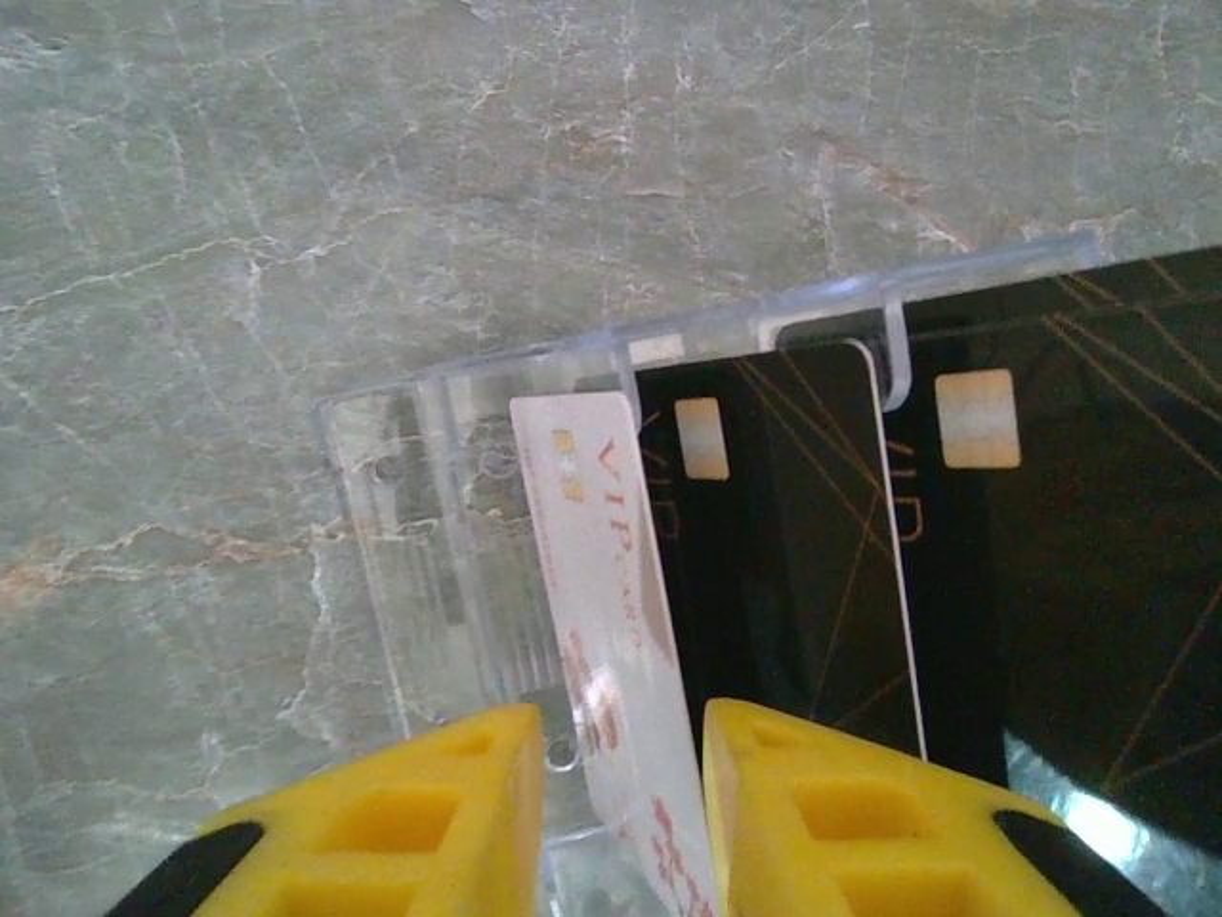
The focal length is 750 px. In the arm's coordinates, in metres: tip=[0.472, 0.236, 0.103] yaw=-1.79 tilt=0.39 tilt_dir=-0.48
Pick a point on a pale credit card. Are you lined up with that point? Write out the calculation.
Pale credit card: at (579, 453)
Spot straight below the gripper: (604, 663)
Error right in the image ≈ -0.004 m
Error up in the image ≈ 0.033 m
Image right, in the arm's axes = (cos(yaw), sin(yaw)) = (cos(-1.79), sin(-1.79)) = (-0.217, -0.976)
Image up, in the arm's axes = (-sin(yaw), cos(yaw)) = (0.976, -0.217)
Move = error right × image right + error up × image up = -0.004 × (-0.217, -0.976) + 0.033 × (0.976, -0.217) = (0.033, -0.003) m
New position = tip + move = (0.472, 0.236) + (0.033, -0.003) = (0.505, 0.233) m
Distance to move = √(0.033² + (-0.003)²) = 0.033 m
Lined up (within 0.02 m)? 0.033 ≥ 0.02, so no
